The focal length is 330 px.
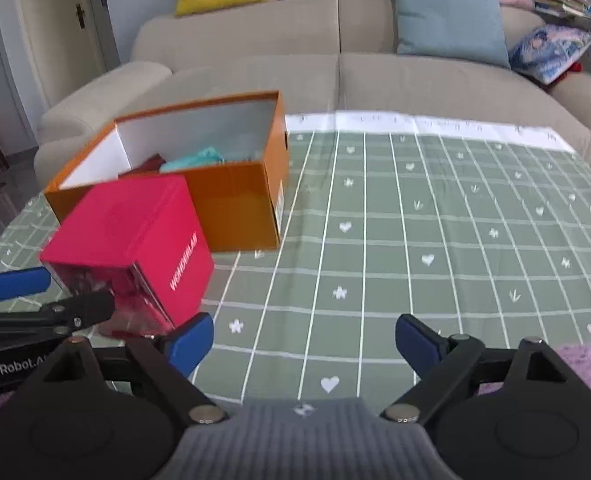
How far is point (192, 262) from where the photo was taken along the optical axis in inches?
12.03

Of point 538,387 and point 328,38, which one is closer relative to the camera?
point 538,387

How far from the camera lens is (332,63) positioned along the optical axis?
37.98 inches

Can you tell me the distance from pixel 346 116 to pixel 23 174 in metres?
2.316

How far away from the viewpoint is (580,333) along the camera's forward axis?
0.769 feet

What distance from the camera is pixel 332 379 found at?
0.831 ft

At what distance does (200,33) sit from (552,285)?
4.715 feet

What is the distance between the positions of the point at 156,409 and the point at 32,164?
2.657 m

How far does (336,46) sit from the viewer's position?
1.117m

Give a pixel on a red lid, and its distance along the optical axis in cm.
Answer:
(128, 224), 24.3 cm

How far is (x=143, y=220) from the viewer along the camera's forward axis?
0.244 m

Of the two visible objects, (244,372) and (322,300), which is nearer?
(244,372)

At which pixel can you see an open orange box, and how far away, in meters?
(231, 197), 0.320 meters

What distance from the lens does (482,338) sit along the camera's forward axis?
0.848 ft

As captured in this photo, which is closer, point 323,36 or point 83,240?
point 83,240

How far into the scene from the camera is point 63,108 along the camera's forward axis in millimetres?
856

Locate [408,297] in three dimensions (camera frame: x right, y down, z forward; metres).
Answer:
(0.108, 0.055, 0.304)

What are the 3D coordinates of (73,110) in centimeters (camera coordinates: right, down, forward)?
(-72.0, -41.5, 84.7)

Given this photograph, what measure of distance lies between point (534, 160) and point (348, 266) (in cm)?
41.7
